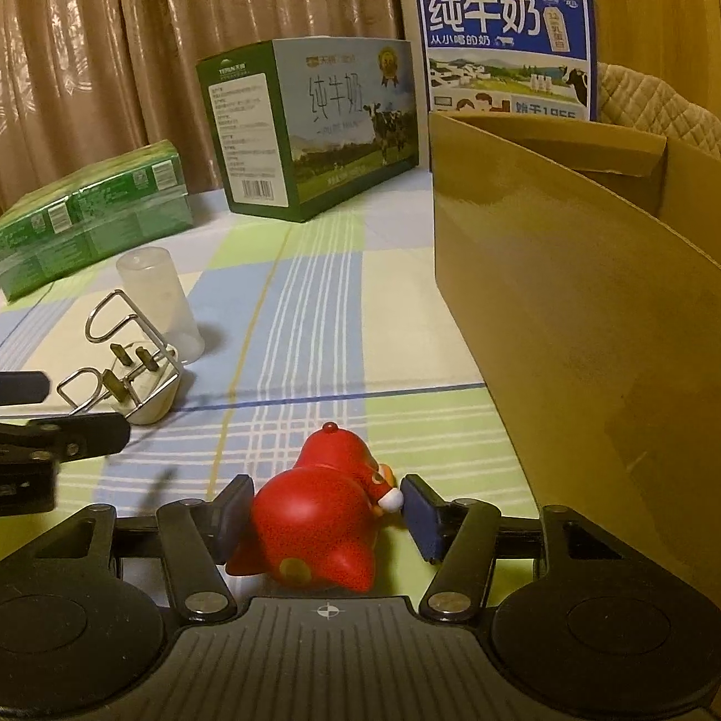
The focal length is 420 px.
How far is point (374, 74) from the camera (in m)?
0.403
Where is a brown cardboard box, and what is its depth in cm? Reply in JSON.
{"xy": [616, 326], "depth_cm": 8.7}
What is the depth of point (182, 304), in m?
0.250
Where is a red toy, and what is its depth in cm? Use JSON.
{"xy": [314, 517], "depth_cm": 11.3}
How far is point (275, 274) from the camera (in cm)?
34.1
